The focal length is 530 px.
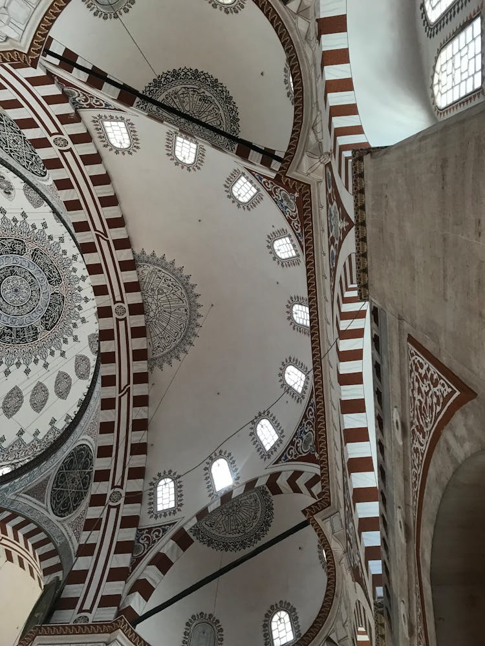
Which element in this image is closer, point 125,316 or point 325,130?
point 325,130

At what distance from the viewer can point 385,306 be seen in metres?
3.50

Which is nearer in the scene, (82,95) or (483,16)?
(483,16)

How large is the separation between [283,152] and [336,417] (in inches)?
129

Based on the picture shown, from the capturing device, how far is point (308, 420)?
25.4 feet

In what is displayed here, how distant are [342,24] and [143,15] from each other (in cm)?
284

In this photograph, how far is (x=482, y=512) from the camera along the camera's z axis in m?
3.03

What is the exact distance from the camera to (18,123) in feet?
24.9

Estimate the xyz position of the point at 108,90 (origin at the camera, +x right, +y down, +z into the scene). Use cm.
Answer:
(-165, -287, 648)

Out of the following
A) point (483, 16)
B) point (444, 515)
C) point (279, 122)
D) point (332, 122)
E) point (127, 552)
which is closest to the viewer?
point (483, 16)

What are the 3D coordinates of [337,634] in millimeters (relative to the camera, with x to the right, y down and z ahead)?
(1313, 4294, 7250)

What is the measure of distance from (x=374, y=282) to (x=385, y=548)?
6.74 ft

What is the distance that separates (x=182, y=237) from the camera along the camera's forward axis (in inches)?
363

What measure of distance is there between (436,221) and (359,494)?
4121 millimetres

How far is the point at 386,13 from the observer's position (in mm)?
5008

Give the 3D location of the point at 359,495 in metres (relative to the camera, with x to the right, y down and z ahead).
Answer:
(1.29, 1.90, 5.80)

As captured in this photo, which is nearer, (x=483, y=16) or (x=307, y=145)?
(x=483, y=16)

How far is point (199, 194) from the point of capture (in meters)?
8.56

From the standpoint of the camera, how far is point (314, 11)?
5.10m

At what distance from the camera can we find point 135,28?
6551 mm

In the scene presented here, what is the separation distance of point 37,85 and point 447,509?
270 inches

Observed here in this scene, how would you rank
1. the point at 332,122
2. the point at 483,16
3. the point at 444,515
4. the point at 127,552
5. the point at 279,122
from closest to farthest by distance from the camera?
the point at 483,16 < the point at 444,515 < the point at 332,122 < the point at 279,122 < the point at 127,552

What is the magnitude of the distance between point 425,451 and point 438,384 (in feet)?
1.80
